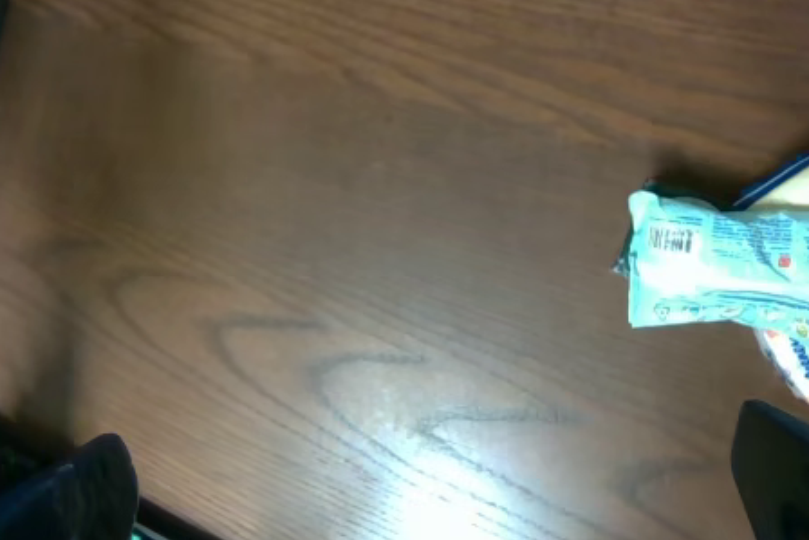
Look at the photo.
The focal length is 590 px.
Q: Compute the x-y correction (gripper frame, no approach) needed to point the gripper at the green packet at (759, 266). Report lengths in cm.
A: Move the gripper 18.0 cm to the right and 6.3 cm down.
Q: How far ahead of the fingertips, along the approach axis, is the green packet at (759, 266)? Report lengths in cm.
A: Looks like 20.6 cm.
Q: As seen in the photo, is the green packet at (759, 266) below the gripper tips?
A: No.
